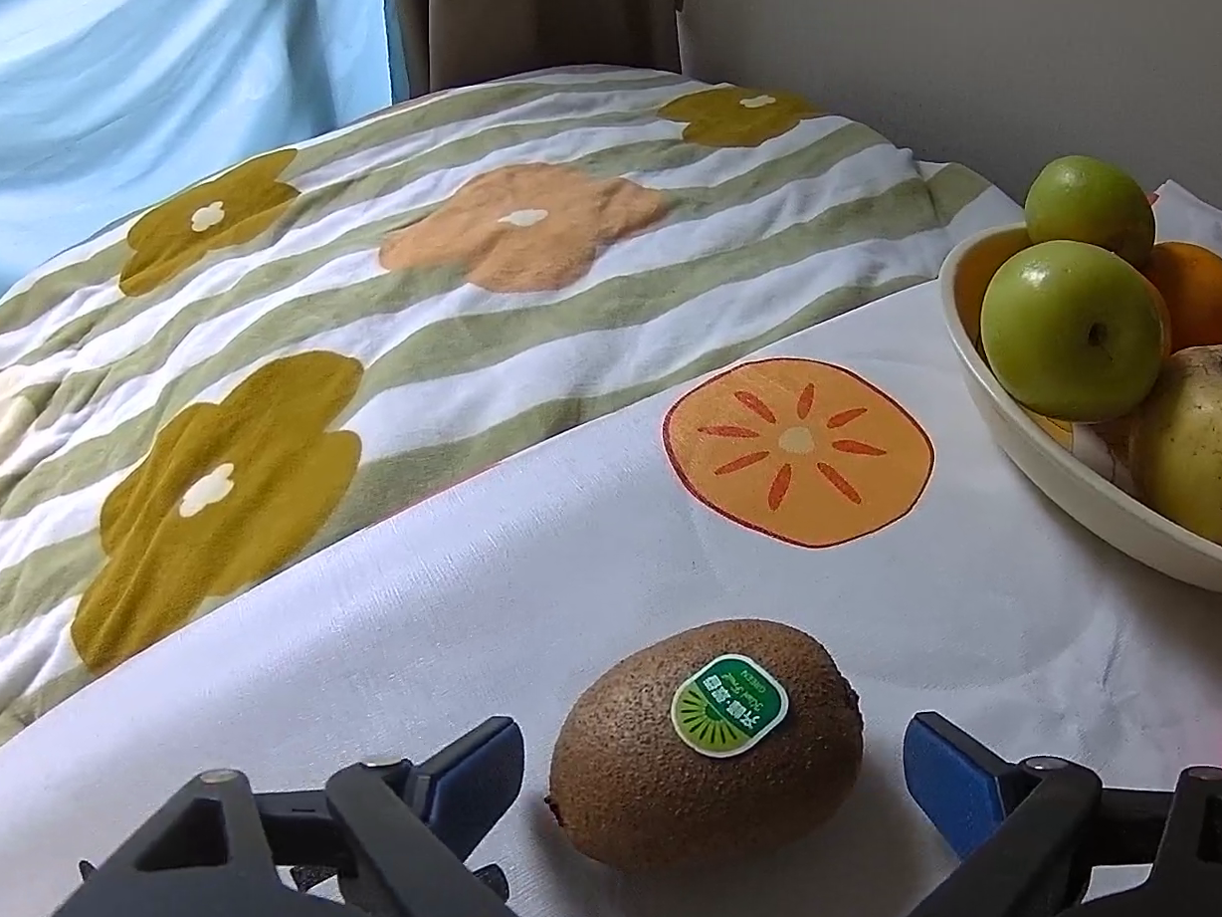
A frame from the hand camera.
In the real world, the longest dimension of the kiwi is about 62 mm.
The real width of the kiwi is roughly 44 mm.
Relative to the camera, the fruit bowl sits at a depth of 174 mm.
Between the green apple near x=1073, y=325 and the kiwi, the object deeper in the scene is the green apple.
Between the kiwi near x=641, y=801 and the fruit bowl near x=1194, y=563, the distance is 158 mm.
